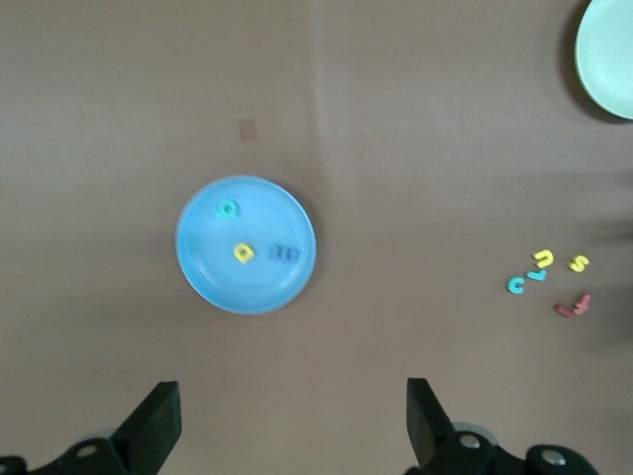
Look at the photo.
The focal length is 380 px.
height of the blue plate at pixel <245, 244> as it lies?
0.8 inches
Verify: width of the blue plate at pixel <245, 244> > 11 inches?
no
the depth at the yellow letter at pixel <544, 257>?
22.5 inches
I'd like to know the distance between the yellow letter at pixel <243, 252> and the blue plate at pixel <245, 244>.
0.5 inches
